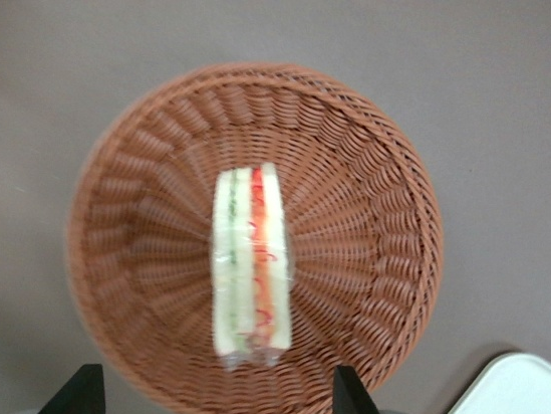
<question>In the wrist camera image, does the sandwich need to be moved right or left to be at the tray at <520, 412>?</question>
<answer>Right</answer>
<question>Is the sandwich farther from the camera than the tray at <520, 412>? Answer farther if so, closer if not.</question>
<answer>Closer</answer>
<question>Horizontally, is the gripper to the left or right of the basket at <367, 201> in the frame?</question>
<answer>Left</answer>
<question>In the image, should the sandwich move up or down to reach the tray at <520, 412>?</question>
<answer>Down</answer>
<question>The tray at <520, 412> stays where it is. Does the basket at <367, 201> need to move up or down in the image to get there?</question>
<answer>Down</answer>
